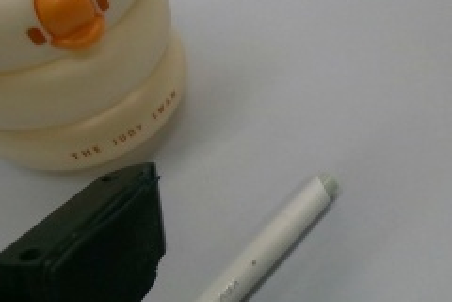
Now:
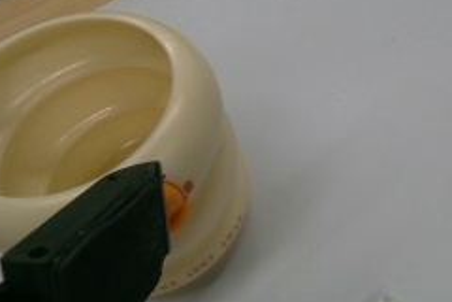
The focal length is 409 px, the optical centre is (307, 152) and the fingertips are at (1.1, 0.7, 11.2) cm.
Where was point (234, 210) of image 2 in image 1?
[167, 82]
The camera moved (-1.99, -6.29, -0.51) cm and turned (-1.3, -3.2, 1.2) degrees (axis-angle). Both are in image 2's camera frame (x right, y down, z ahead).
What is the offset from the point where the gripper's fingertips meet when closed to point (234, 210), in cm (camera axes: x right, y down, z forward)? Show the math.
Same point in image 1: (167, 82)
Lens distortion: small
With the camera's turn undone = (167, 82) rotated by (1.3, 3.2, -1.2) degrees = (190, 76)
Parallax in y = 76 - 210 = -134 px
Pixels from centre = 76 - 152 = -76 px
Depth = (focal length * move down - pixels from centre * move ahead) / parallax = (409 * (-6.29) - (-76) * (-0.51)) / (-134) = (-2572.61 - 38.76) / (-134) = -2611.37 / (-134) = 19.5 cm
Right of the camera = (x - centre x) * depth / focal length = (234 - 307) * 19.5 / 409 = -3.5 cm
Down from the camera = (y - centre y) * depth / focal length = (210 - 152) * 19.5 / 409 = 2.8 cm
From the fingertips = (right, down, depth) - fingertips = (-3.5, 2.8, 19.5) - (1.1, 0.7, 11.2) = (-4.6, 2.1, 8.3) cm
Is that point where the fingertips would close? no
